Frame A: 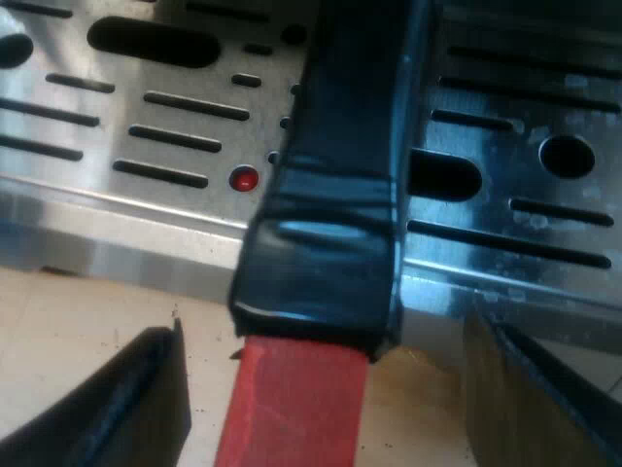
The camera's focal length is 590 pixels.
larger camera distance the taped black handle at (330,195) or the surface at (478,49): the surface at (478,49)
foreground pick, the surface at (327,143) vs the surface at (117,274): the surface at (327,143)
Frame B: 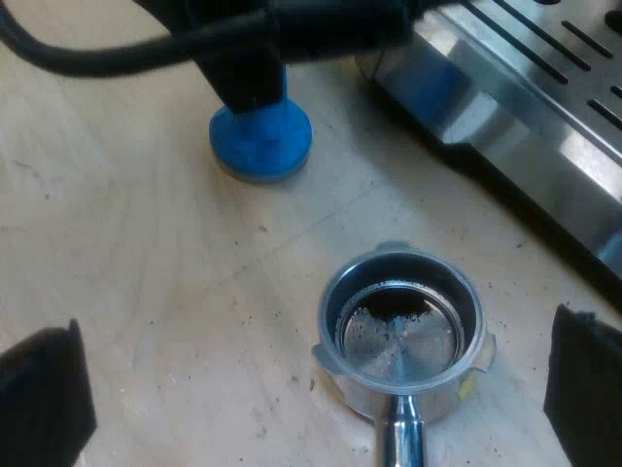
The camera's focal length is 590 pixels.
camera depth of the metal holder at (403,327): 234 millimetres
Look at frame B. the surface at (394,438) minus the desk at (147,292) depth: -45 millimetres
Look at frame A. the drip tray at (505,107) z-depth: 222 millimetres
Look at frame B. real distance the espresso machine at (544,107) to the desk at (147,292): 185 millimetres
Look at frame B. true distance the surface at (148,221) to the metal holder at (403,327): 127 millimetres
